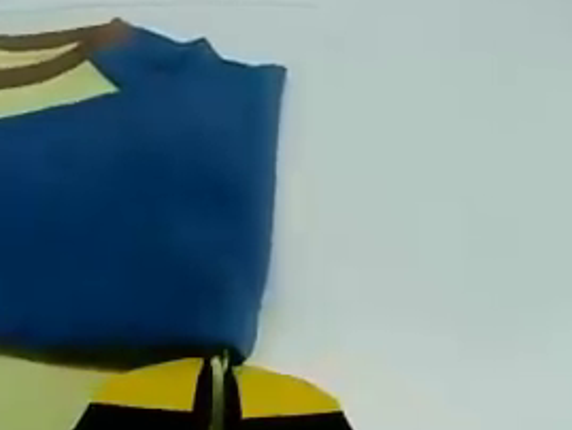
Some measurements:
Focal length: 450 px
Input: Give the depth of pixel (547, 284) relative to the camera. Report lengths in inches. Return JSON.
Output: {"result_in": 6.7}
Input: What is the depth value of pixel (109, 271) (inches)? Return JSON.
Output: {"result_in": 5.6}
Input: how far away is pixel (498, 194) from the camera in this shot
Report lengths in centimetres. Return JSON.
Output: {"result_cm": 20.5}
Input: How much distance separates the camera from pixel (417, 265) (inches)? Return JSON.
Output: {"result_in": 7.2}
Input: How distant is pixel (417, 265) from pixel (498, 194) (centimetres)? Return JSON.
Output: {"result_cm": 6.2}
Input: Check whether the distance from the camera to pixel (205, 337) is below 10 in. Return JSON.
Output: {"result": true}
